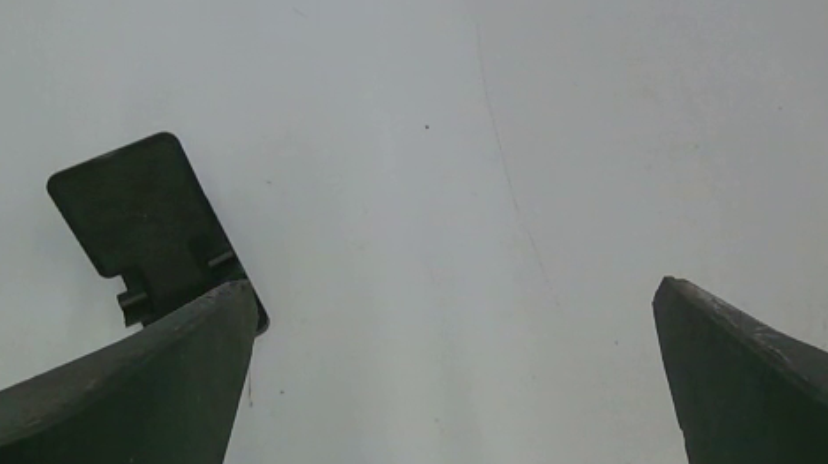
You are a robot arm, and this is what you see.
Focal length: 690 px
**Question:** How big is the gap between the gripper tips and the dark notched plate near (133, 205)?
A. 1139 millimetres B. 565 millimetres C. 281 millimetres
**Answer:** C.

